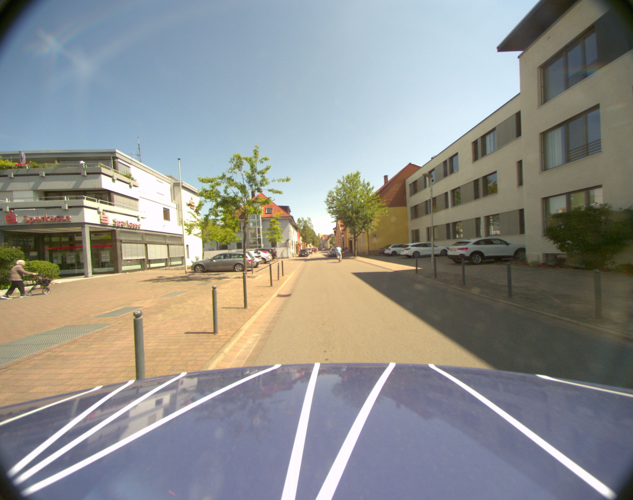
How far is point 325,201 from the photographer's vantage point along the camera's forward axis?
3280 centimetres

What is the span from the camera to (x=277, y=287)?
9.91 metres

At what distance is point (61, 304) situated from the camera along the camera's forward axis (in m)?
7.67

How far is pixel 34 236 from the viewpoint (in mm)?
15453

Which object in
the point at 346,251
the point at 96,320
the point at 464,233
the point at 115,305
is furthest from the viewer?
the point at 346,251

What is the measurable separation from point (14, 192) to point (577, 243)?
31528 millimetres

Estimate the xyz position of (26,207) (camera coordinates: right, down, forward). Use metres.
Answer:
(-17.70, -2.71, 13.52)

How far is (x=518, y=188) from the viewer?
15.2 meters

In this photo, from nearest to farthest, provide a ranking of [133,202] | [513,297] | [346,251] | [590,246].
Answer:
1. [513,297]
2. [590,246]
3. [133,202]
4. [346,251]

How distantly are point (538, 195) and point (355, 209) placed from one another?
58.1 ft

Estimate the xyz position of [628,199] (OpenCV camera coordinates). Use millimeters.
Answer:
(11347, -1917, 8105)

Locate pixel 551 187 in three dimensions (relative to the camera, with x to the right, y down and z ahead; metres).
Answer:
(11.25, -3.12, 10.69)

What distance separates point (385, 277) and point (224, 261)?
11218 mm

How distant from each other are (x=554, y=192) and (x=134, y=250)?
88.4 ft

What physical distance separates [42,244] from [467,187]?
34.0 m

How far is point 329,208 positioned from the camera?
33347 millimetres

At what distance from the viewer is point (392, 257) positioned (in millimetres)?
25321

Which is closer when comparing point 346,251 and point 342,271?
point 342,271

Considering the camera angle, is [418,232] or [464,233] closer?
[464,233]

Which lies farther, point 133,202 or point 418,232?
point 418,232

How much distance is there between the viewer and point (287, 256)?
3709cm

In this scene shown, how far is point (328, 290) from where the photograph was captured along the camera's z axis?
8719 mm

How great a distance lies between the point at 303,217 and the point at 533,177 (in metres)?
36.5
